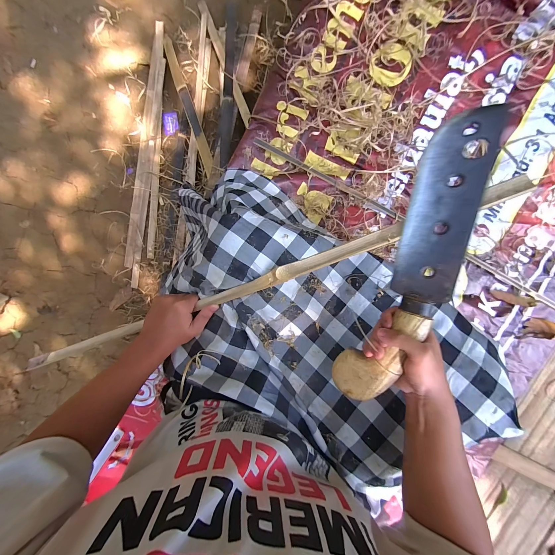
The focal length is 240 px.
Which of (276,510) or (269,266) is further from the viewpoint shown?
(269,266)

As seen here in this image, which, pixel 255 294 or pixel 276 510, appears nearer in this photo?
pixel 276 510

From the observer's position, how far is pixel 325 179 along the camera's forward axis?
1.728 feet

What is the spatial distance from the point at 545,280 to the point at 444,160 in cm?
51.0

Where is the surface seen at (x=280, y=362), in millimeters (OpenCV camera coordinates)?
(5, 143, 399)

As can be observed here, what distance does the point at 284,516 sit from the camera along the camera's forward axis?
22.6 cm

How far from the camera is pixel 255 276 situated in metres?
0.368

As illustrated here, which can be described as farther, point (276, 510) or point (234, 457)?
point (234, 457)

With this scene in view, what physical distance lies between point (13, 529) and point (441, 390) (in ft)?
1.386

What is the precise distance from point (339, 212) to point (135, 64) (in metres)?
1.027

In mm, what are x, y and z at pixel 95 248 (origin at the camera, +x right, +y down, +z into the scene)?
(-796, -126, 1040)

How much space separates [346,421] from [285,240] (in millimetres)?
310

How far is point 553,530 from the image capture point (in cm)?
58.7

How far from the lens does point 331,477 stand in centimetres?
34.0

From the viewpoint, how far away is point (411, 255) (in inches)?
11.70

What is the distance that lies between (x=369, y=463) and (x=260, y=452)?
0.741ft

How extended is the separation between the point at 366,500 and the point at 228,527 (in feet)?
1.073

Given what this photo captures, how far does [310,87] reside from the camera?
0.522 m

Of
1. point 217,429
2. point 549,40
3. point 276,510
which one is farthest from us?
point 549,40

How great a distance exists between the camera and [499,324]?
21.10 inches

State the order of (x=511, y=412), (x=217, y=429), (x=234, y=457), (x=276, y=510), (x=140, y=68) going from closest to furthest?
(x=276, y=510), (x=234, y=457), (x=217, y=429), (x=511, y=412), (x=140, y=68)

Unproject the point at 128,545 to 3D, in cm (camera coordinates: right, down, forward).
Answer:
(-11.1, 20.0, 17.8)

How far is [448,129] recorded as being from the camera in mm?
260
